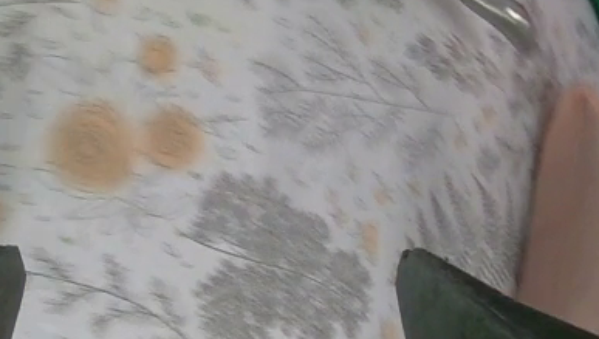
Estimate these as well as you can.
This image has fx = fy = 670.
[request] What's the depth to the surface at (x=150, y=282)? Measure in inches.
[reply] Depth: 11.4 inches.
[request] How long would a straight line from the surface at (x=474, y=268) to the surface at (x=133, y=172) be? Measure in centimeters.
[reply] Close to 26.4 centimeters.
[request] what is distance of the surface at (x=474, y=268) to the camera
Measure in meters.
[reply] It's roughly 0.462 meters from the lens.
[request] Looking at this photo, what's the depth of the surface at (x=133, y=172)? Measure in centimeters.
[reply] Its depth is about 28.8 centimeters.
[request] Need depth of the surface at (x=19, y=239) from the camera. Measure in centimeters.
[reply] It's roughly 25.2 centimeters from the lens.
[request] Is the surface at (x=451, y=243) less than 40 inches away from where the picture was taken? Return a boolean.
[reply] True
